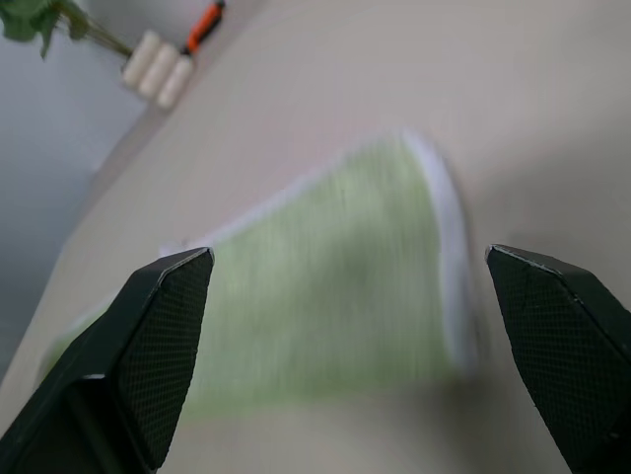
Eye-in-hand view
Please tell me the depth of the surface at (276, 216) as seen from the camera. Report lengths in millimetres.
The z-distance from the camera to the surface at (276, 216) is 231 mm.
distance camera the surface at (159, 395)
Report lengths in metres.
The distance from the camera to the surface at (159, 395) is 0.067 m.
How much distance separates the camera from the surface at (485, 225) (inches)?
The distance between the lens and the surface at (485, 225) is 5.2 in.
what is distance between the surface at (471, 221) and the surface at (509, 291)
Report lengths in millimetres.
distance from the surface at (471, 221) to the surface at (509, 291) is roughly 52 mm
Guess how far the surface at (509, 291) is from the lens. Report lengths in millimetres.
The distance between the lens and the surface at (509, 291) is 89 mm.
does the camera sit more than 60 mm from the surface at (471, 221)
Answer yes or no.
yes
